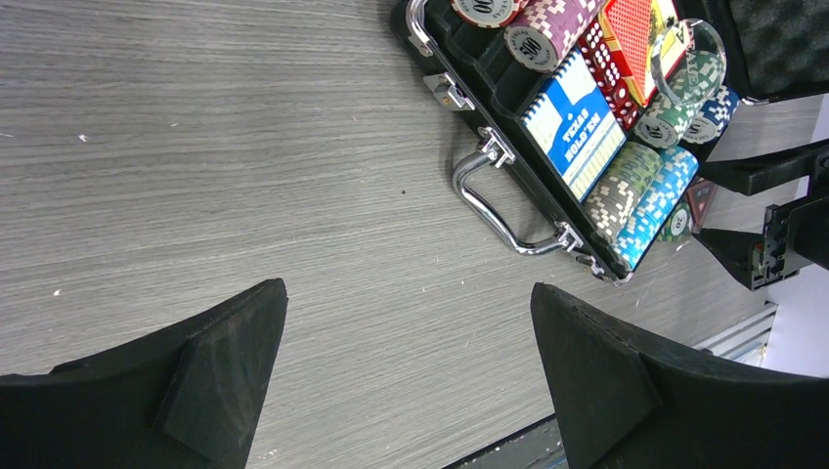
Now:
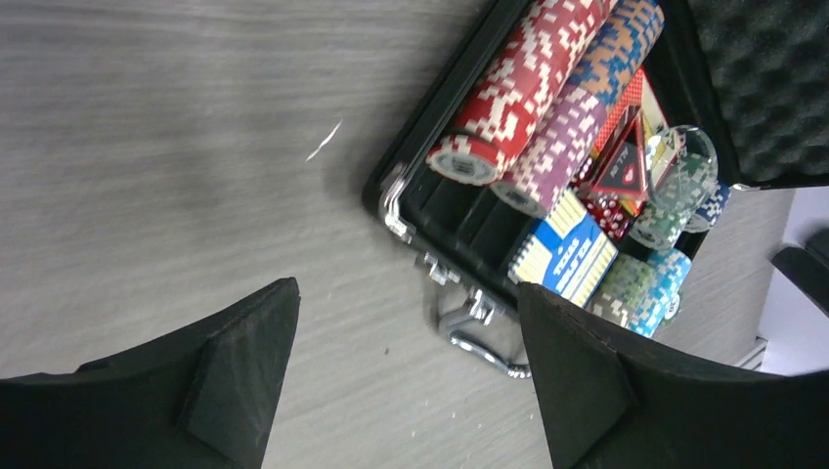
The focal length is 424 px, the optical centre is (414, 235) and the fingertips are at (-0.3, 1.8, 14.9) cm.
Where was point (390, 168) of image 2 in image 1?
out of view
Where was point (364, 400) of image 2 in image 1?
[379, 236]
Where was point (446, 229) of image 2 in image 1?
[465, 51]
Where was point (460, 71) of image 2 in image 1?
out of view
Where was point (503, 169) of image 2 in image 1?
[520, 7]
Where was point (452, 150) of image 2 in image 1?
out of view
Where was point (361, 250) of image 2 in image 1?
[385, 81]
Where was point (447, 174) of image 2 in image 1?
[467, 14]
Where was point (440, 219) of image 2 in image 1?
[460, 45]
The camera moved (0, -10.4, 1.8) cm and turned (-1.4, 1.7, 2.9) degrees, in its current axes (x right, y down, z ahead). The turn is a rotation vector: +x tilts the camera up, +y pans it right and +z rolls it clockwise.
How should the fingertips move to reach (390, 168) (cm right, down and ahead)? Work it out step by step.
In image 1: out of view, so can't triangulate
Depth by eye ≈ 19.9 cm
Right of the camera = (x - centre x) * depth / focal length = (390 - 414) * 19.9 / 424 = -1.1 cm
Down from the camera = (y - centre y) * depth / focal length = (168 - 235) * 19.9 / 424 = -3.1 cm
From the fingertips = (right, down, depth) - fingertips = (-1.1, -3.1, 19.9) - (-0.3, 1.8, 14.9) = (-0.8, -4.9, 5.0) cm
Between the fingers? no
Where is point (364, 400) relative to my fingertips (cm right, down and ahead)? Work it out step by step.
In image 1: (379, 236)
Lens distortion: small
With the camera's turn undone = (379, 236) rotated by (1.4, -1.7, -2.9) degrees = (366, 228)
Shift in y = 228 - 400 = -172 px
Pixels from centre = 228 - 235 = -7 px
Depth = (focal length * move down - pixels from centre * move ahead) / shift = (424 * (-10.4) - (-7) * 1.8) / (-172) = (-4409.6 - (-12.6)) / (-172) = -4397 / (-172) = 25.6 cm
Right of the camera = (x - centre x) * depth / focal length = (364 - 414) * 25.6 / 424 = -3.0 cm
Down from the camera = (y - centre y) * depth / focal length = (400 - 235) * 25.6 / 424 = 10.0 cm
From the fingertips = (right, down, depth) - fingertips = (-3.0, 10.0, 25.6) - (-0.3, 1.8, 14.9) = (-2.7, 8.2, 10.7) cm
Between the fingers? no
